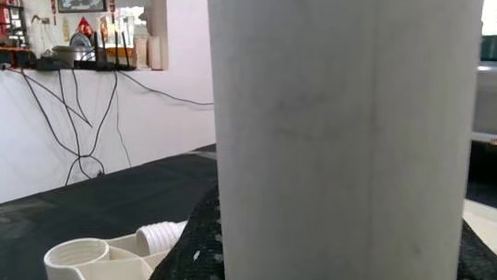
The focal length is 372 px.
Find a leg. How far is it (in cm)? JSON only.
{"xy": [345, 154], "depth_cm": 5.5}
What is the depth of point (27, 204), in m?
0.520
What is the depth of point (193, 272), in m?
0.062
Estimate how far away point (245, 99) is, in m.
0.056
